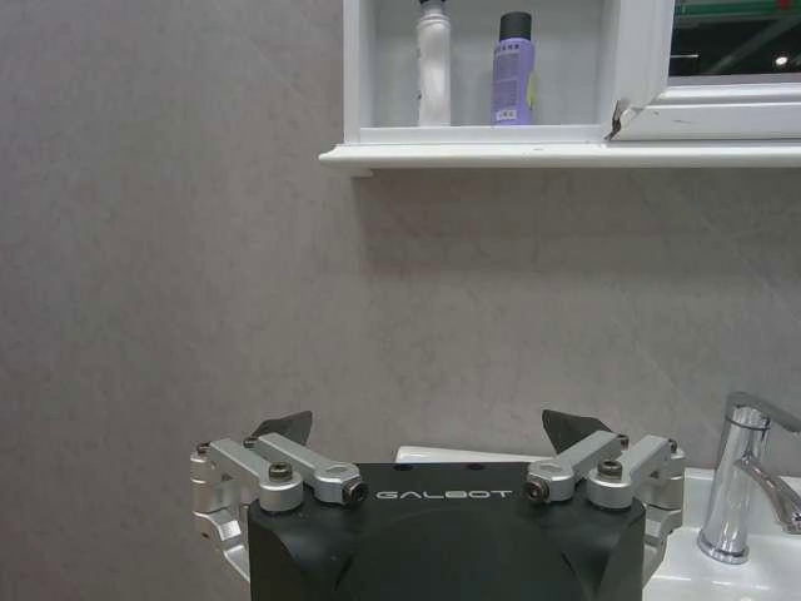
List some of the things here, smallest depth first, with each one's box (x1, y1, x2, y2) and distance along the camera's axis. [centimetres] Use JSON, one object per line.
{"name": "white wall cabinet", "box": [320, 0, 801, 172], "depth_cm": 49.4}
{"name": "purple bottle", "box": [491, 13, 534, 125], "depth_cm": 52.0}
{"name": "white bottle", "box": [417, 0, 451, 126], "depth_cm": 52.6}
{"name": "chrome faucet", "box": [698, 392, 801, 565], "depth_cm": 55.2}

